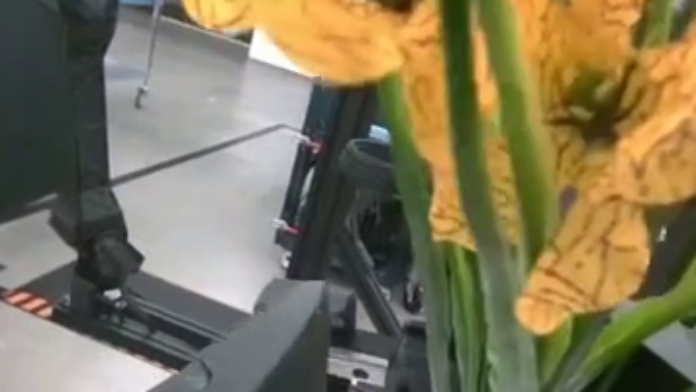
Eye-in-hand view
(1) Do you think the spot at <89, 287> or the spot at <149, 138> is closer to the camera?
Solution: the spot at <89, 287>
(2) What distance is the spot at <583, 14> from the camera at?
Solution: 0.07 m
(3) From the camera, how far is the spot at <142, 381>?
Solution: 1.99 m
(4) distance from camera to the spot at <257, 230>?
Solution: 3.25 m
